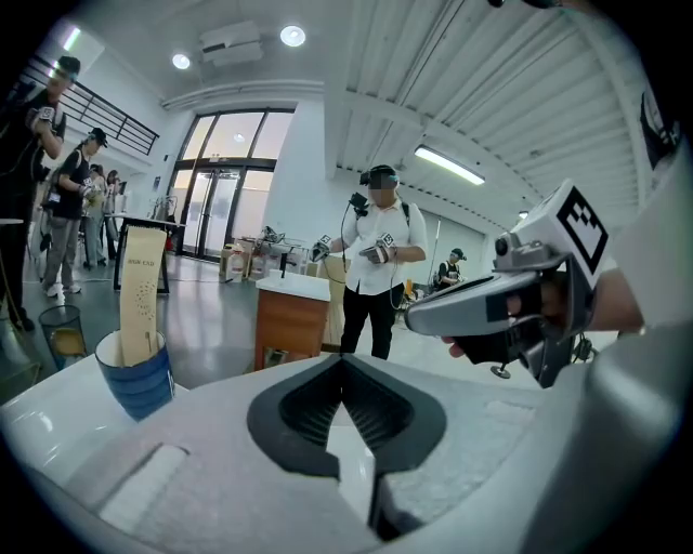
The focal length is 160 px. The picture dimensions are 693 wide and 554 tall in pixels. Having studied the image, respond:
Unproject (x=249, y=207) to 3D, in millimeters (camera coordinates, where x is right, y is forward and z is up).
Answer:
(-2244, 3474, 1639)

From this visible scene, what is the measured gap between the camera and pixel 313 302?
34.14 inches

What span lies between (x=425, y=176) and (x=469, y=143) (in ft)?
4.417

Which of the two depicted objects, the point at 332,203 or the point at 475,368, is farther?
the point at 332,203

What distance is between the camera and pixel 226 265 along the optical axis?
2.437m

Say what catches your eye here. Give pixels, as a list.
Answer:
- cup (131, 374)

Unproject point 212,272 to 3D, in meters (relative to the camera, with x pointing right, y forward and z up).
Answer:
(-2.478, 2.648, 0.056)

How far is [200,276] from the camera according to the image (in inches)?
86.88

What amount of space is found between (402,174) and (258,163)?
333.9cm

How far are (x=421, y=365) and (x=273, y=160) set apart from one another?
15.952ft

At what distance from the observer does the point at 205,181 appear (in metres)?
3.172

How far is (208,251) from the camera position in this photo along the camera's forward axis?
344.7cm

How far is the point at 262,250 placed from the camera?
294.0cm

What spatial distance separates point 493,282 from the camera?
0.307ft

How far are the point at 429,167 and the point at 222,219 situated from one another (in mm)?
4663

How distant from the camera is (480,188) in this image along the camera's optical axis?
2465mm

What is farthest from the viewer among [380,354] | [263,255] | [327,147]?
[263,255]

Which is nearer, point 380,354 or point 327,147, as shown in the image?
point 380,354
